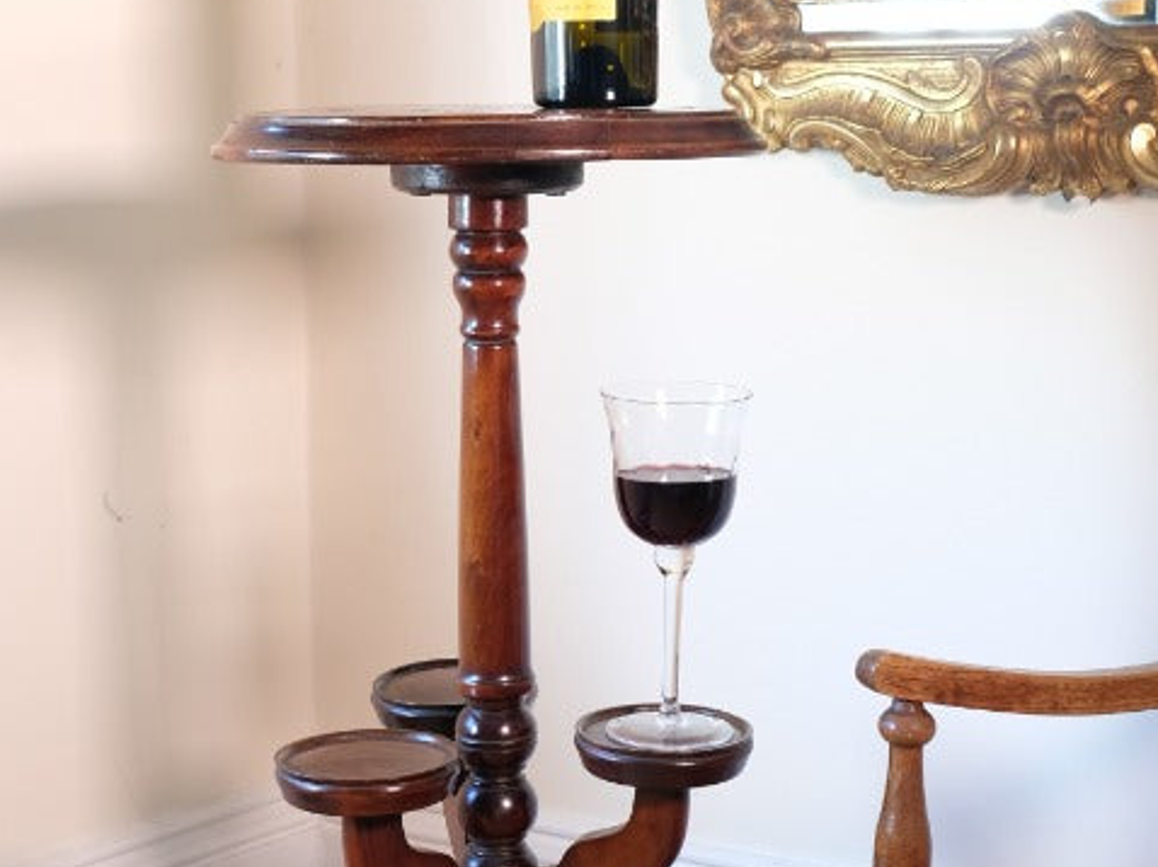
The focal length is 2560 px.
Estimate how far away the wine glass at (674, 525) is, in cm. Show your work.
Endpoints: (679, 386), (679, 757)
True size ≈ 25.7 cm
Size in pixels = 757 - 386 = 371 px
Depth = focal length × true size / size in pixels = 2560 × 25.7 / 371 = 177.3 cm
